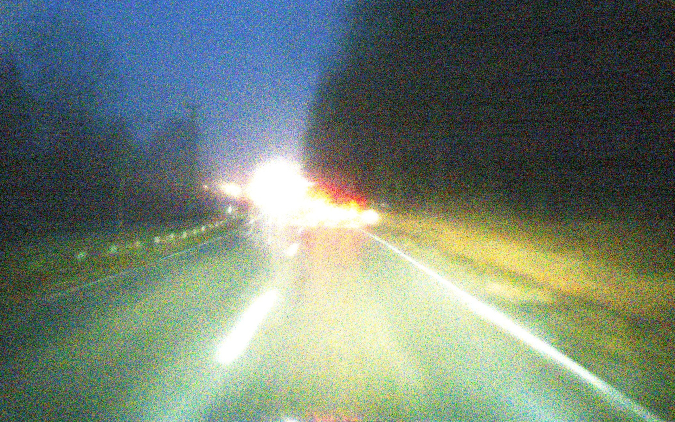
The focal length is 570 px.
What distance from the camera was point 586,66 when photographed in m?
15.4

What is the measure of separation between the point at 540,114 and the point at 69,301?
1696 cm

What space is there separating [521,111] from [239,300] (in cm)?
1696

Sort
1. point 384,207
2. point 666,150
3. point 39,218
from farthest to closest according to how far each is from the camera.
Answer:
point 39,218 > point 384,207 > point 666,150

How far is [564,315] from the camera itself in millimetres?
7243

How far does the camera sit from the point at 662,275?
8.63 meters

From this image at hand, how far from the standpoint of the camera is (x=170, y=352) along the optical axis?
6.04m

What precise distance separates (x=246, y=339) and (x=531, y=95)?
16.8 m

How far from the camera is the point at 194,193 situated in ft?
134

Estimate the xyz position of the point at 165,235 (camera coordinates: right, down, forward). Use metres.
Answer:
(-6.46, 0.98, 20.65)

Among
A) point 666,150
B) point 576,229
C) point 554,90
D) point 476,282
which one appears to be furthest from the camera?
point 554,90

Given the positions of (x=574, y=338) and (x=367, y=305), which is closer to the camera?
(x=574, y=338)

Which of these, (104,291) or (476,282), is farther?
(476,282)

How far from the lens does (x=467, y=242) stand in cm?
1814

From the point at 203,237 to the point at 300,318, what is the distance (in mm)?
16288

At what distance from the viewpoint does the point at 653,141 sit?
485 inches

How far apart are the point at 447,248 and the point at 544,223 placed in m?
3.28

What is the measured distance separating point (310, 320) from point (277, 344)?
4.45 ft

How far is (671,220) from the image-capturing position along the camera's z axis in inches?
528

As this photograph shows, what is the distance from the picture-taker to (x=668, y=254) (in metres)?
10.1

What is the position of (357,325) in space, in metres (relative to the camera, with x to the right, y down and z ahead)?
(0.18, 1.45, 7.33)

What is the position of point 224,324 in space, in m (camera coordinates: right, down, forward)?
(-1.46, 1.38, 7.03)

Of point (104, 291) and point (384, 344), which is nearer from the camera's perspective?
point (384, 344)
